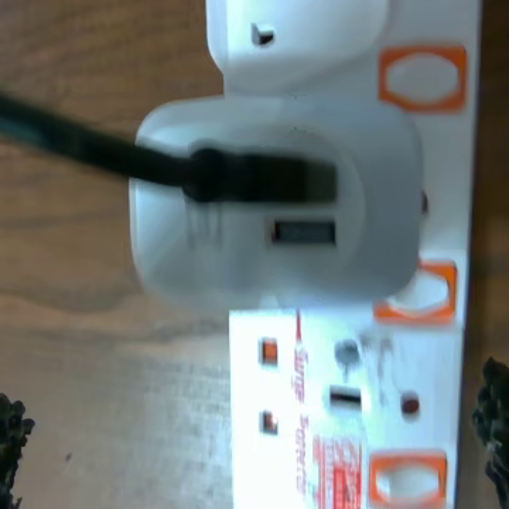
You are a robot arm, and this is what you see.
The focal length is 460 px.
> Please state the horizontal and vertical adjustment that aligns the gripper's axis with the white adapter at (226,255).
left: 1 millimeter; up: 29 millimeters
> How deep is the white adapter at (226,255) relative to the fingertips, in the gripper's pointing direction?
19 millimeters
